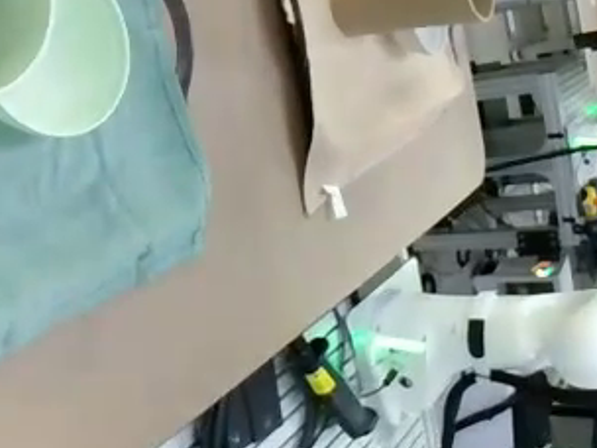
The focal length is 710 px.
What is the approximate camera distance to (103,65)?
16.97 inches

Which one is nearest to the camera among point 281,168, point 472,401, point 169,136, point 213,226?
point 169,136

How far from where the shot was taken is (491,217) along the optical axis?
288.5 centimetres

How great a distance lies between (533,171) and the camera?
2.482m

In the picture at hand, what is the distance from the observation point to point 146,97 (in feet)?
1.675

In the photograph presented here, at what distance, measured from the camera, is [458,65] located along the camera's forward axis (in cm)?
102.4

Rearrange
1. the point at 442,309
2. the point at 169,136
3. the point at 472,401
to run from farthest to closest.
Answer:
the point at 472,401
the point at 442,309
the point at 169,136

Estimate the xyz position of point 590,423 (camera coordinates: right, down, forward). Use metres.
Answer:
(1.398, 0.954, 3.143)

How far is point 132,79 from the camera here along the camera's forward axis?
0.503m

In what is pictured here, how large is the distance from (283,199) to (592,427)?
3.028 meters

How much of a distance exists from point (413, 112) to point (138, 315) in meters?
0.470

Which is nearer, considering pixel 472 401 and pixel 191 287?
pixel 191 287

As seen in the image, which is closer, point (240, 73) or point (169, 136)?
point (169, 136)

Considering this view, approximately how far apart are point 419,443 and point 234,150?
804 mm

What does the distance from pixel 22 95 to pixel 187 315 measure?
0.229 metres

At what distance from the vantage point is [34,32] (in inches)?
10.32

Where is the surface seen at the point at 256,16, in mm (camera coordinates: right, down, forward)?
(-39, -192, 642)

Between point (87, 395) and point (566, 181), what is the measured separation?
2.133 metres

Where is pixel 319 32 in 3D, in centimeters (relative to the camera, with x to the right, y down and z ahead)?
(2.1, -19.7, 72.0)

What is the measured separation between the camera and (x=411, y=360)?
1040mm

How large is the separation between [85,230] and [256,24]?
0.920 feet

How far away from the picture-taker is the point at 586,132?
2.365 metres

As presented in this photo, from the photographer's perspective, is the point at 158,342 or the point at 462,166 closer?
the point at 158,342
